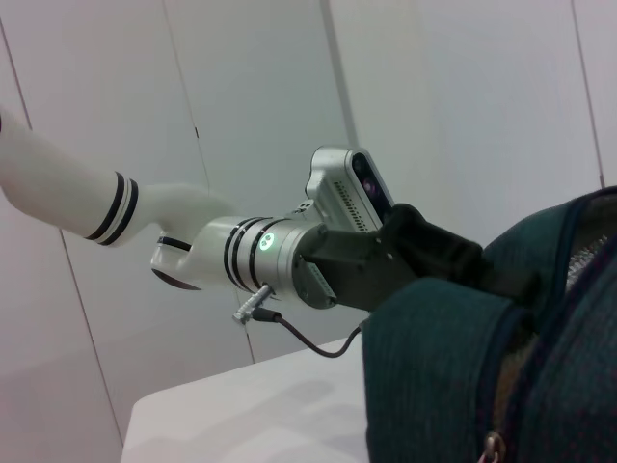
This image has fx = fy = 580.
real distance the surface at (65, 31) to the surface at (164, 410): 1.12 m.
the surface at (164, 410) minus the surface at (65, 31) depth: -0.77 m.
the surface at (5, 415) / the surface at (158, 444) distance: 1.16 m.
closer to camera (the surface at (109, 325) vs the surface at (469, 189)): The surface at (469, 189).
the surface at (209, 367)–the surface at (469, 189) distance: 0.91 m.
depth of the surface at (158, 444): 0.59 m.
